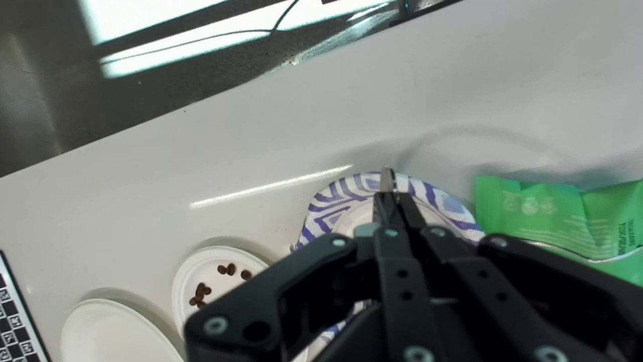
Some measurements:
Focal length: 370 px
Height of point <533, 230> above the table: 18 mm
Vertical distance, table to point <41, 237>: 0 mm
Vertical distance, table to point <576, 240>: 27 mm
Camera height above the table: 265 mm
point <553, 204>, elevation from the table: 23 mm
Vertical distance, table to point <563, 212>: 25 mm
